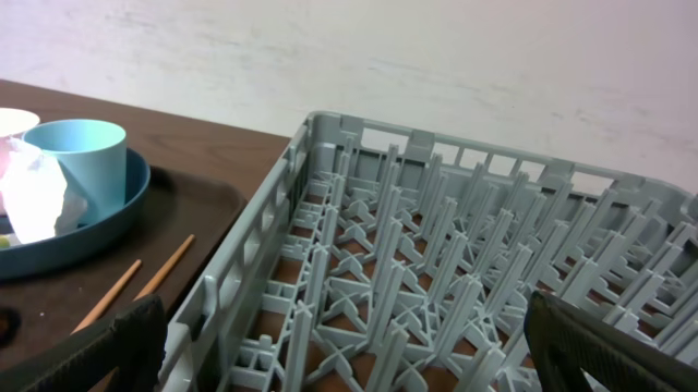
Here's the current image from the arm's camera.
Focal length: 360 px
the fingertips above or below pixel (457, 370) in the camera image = above
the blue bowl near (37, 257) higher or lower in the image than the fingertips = higher
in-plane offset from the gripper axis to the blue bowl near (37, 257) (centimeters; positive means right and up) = -22.8, -7.9
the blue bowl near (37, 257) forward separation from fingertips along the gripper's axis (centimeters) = 14.2
